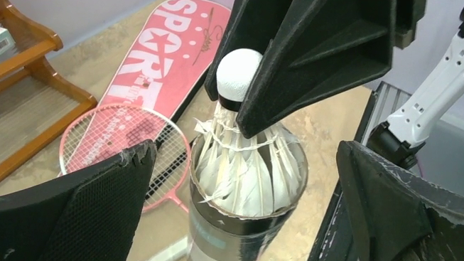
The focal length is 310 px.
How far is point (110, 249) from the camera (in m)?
0.104
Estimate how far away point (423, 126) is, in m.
0.483
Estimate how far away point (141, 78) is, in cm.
66.7
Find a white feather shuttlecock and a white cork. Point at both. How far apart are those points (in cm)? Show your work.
White feather shuttlecock: pixel (250, 185), depth ≈ 15.3 cm
White cork: pixel (238, 67), depth ≈ 13.8 cm
Difference across the image ≈ 5.8 cm
Depth difference = 15.3 − 13.8 = 1.5 cm
Total distance = √(difference across the image² + depth difference²) = √(5.8² + 1.5²) = 6.0 cm
